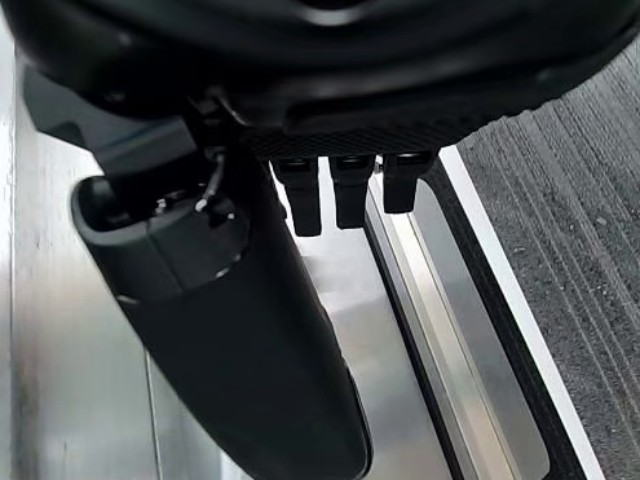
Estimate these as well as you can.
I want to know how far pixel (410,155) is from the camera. 0.105 meters
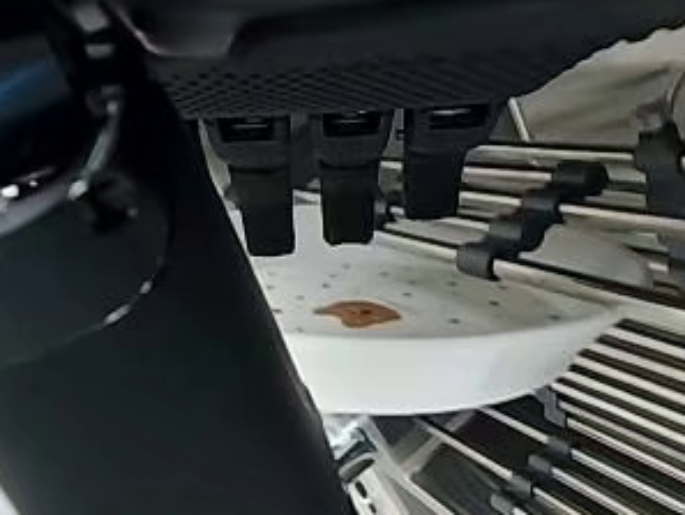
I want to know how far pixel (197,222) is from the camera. 0.061 meters
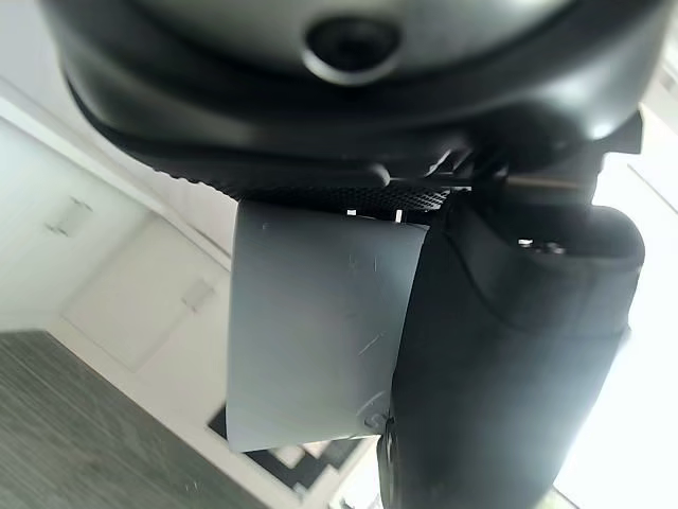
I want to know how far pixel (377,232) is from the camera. 0.095 meters
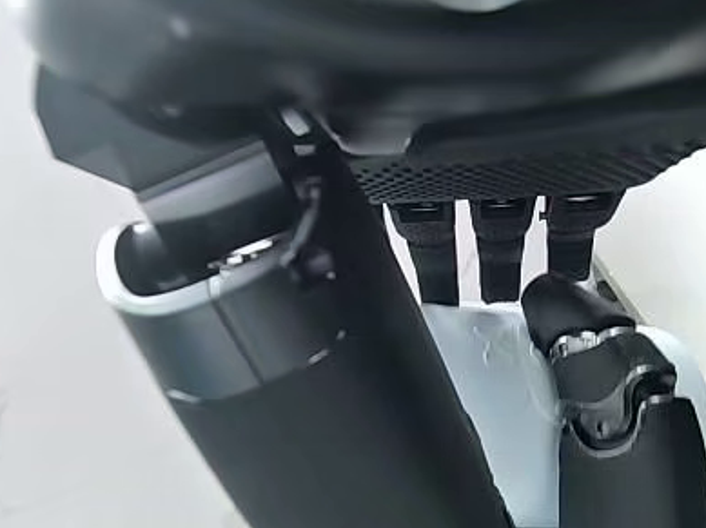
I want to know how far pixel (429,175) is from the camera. 0.084 meters
